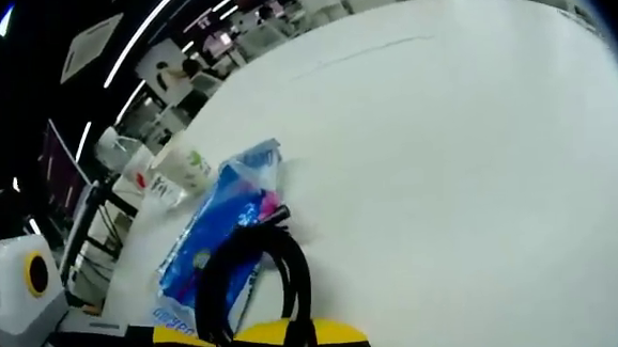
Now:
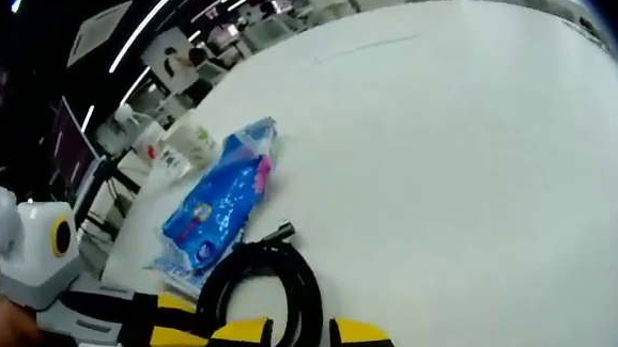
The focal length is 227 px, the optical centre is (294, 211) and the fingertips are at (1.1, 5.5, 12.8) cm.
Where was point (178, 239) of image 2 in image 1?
[176, 295]
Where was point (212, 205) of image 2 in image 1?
[210, 249]
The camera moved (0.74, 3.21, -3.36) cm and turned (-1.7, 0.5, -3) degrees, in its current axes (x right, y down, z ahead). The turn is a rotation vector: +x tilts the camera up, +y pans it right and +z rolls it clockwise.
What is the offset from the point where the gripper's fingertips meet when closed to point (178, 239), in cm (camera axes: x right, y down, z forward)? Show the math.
In image 1: (176, 295)
Lens distortion: too large to triangulate
Depth by eye ≈ 20.7 cm
Right of the camera ≈ -11.7 cm
Down from the camera ≈ 2.8 cm
From the fingertips = (right, down, depth) - fingertips = (-11.7, 2.8, 20.7) - (1.1, 5.5, 12.8) = (-12.8, -2.7, 7.9) cm
Between the fingers? no
